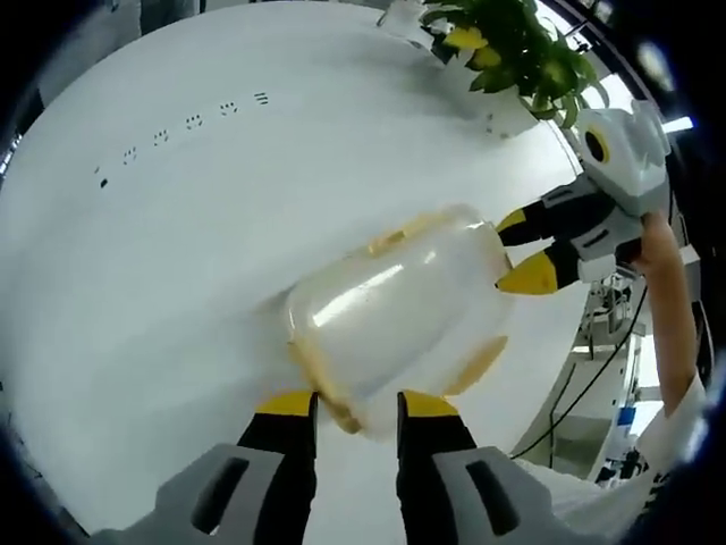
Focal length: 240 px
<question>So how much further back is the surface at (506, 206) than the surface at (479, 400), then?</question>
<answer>Something like 8.4 centimeters.</answer>
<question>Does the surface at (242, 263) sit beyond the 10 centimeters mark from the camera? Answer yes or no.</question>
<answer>Yes</answer>
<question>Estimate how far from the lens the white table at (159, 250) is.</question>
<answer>Roughly 15.1 centimeters from the viewpoint.</answer>
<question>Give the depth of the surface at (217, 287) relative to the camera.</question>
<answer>Roughly 16.7 centimeters from the viewpoint.</answer>
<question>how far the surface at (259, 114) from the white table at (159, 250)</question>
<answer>I get 17.8 centimeters.</answer>
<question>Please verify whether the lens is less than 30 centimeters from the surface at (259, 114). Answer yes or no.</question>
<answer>Yes</answer>
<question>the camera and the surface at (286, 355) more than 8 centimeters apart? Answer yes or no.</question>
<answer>Yes</answer>
